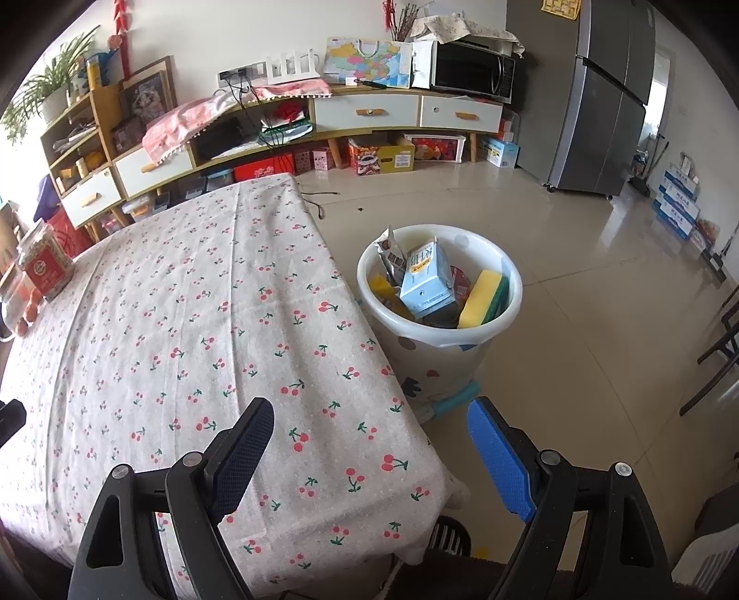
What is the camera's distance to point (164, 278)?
0.960ft

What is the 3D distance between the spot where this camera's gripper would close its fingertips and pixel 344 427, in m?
0.08

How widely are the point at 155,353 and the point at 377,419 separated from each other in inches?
8.91

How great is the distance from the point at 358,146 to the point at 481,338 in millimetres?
1156

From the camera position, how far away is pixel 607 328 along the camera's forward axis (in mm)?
639

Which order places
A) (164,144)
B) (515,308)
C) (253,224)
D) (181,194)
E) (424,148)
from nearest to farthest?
(515,308)
(253,224)
(164,144)
(181,194)
(424,148)

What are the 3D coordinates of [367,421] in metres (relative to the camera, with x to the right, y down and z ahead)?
(-0.003, 0.069, 0.196)

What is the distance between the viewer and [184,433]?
7.01 inches

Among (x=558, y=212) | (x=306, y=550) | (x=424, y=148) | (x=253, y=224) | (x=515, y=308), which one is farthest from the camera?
(x=424, y=148)

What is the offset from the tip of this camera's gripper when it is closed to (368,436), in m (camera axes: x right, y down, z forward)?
(-0.003, 0.042, 0.060)

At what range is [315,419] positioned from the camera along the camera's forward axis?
19.5 cm

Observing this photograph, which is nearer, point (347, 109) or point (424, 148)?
point (347, 109)

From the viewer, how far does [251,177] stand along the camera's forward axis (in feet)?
3.57

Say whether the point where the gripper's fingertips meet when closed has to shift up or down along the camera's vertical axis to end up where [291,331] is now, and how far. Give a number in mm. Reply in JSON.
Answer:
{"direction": "up", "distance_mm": 31}

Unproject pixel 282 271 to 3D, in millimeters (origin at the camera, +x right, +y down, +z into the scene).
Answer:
(-96, -58, 292)

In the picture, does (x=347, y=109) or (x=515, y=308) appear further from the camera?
(x=347, y=109)

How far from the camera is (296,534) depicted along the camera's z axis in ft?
0.45

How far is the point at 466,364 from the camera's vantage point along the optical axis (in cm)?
31.8

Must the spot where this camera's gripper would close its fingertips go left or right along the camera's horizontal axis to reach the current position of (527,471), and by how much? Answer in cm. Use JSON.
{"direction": "right", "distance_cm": 4.2}

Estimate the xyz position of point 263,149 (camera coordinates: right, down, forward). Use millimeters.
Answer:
(-447, -726, 953)

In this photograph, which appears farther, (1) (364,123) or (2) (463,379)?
(1) (364,123)

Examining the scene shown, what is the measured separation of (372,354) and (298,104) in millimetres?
1247

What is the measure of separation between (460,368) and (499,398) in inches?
11.17

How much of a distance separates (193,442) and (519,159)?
5.992 ft

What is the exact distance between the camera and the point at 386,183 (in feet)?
3.57

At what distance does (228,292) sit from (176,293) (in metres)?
0.08

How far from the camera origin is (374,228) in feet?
2.88
